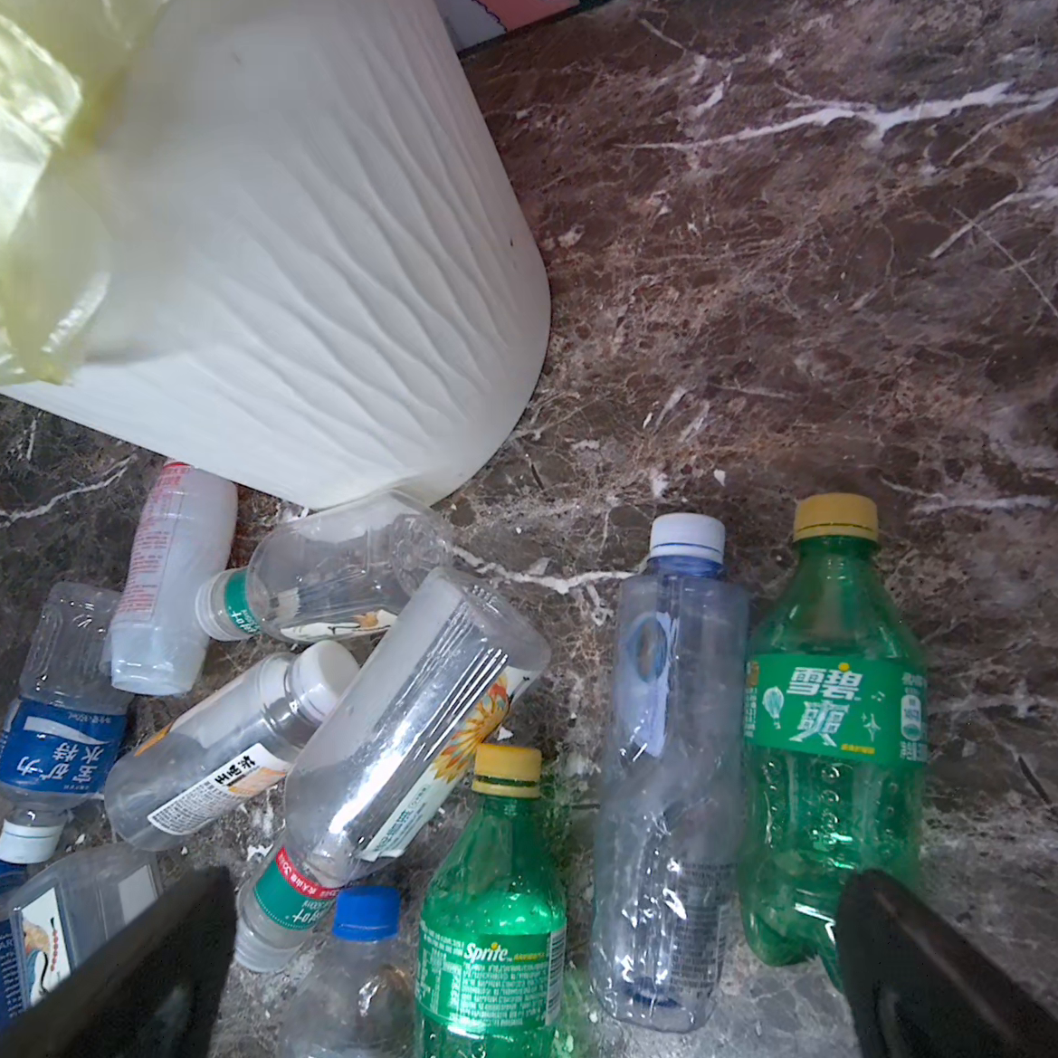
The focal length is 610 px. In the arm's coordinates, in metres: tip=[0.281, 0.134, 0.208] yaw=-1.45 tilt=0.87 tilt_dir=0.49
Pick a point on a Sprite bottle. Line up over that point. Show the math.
Sprite bottle: at (491, 942)
Where the gripper would land: (692, 828)
Gap right in the image: about -0.078 m
Gap up in the image: about -0.041 m
Image right, in the arm's axes = (cos(yaw), sin(yaw)) = (cos(-1.45), sin(-1.45)) = (0.121, -0.993)
Image up, in the arm's axes = (-sin(yaw), cos(yaw)) = (0.993, 0.121)
Move = gap right * image right + gap up * image up = -0.078 * (0.121, -0.993) + (-0.041) * (0.993, 0.121) = (-0.050, 0.072) m
New position = tip + move = (0.281, 0.134) + (-0.050, 0.072) = (0.231, 0.206) m
Distance to move = sqrt((-0.050)^2 + 0.072^2) = 0.088 m
Lined up before moving (within 0.02 m)? 0.088 >= 0.02, so no
